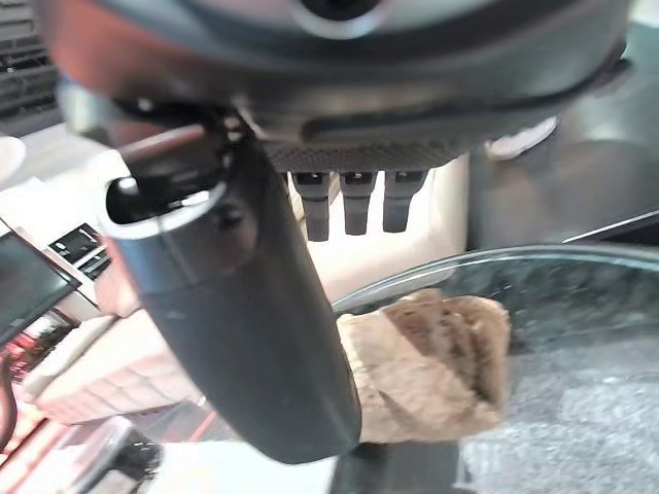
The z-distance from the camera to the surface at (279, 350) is 6.5 centimeters.
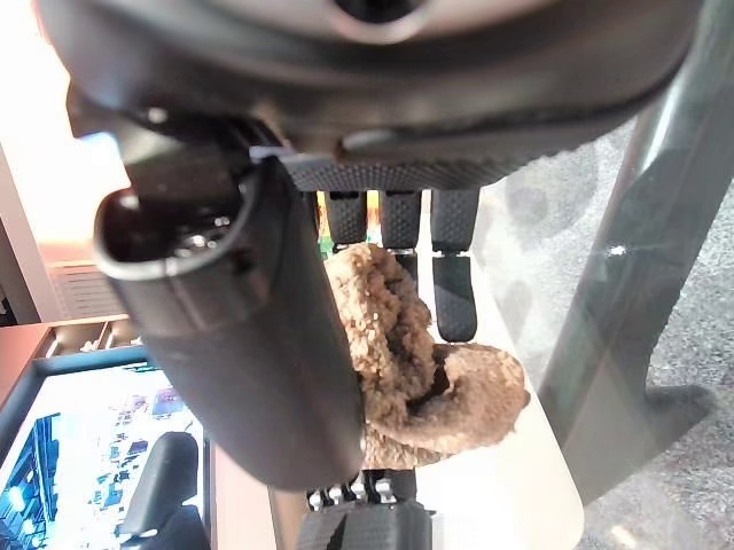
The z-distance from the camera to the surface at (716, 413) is 18.6 centimeters.
